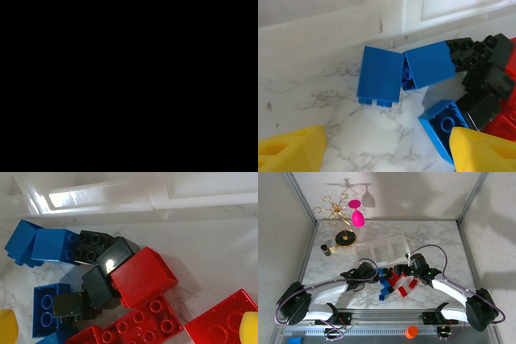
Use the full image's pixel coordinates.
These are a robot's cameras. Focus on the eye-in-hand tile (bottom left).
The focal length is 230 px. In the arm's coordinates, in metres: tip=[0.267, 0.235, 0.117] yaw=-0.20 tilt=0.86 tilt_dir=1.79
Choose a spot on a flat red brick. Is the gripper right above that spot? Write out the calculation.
Flat red brick: at (141, 328)
Going straight down, the gripper lands at: (179, 318)
Offset right in the picture ≈ -0.028 m
Offset up in the picture ≈ -0.007 m
Picture right, in the arm's axes = (cos(yaw), sin(yaw)) = (cos(-0.20), sin(-0.20)) = (0.980, -0.199)
Picture up, in the arm's axes = (-sin(yaw), cos(yaw)) = (0.199, 0.980)
Move = offset right × picture right + offset up × picture up = -0.028 × (0.980, -0.199) + (-0.007) × (0.199, 0.980) = (-0.029, -0.001) m
Goal = tip + move = (0.267, 0.235) + (-0.029, -0.001) = (0.238, 0.234) m
Distance to move = √((-0.029)² + (-0.001)²) = 0.029 m
Lined up (within 0.02 m)? 0.029 ≥ 0.02, so no
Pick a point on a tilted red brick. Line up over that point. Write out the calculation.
Tilted red brick: at (141, 276)
Going straight down, the gripper lands at: (179, 318)
Offset right in the picture ≈ -0.022 m
Offset up in the picture ≈ 0.030 m
Picture right, in the arm's axes = (cos(yaw), sin(yaw)) = (cos(-0.20), sin(-0.20)) = (0.980, -0.199)
Picture up, in the arm's axes = (-sin(yaw), cos(yaw)) = (0.199, 0.980)
Move = offset right × picture right + offset up × picture up = -0.022 × (0.980, -0.199) + 0.030 × (0.199, 0.980) = (-0.016, 0.034) m
Goal = tip + move = (0.267, 0.235) + (-0.016, 0.034) = (0.251, 0.269) m
Distance to move = √((-0.016)² + 0.034²) = 0.038 m
Already lined up (within 0.02 m)? 0.038 ≥ 0.02, so no
